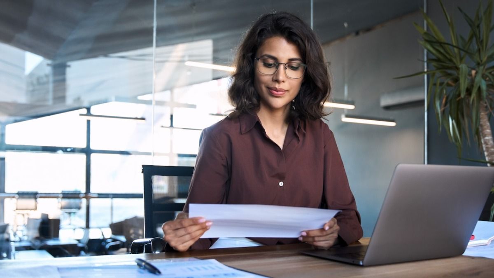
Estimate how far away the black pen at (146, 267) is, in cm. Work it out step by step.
Edges: (135, 260), (161, 273)
Actual span across the view ≈ 6.0 cm
Span in pixels = √((161 − 135)² + (273 − 260)²) = 29 px
Focal length ≈ 490 px
Depth = focal length × actual span / span in pixels = 490 × 6.0 / 29 = 101.4 cm
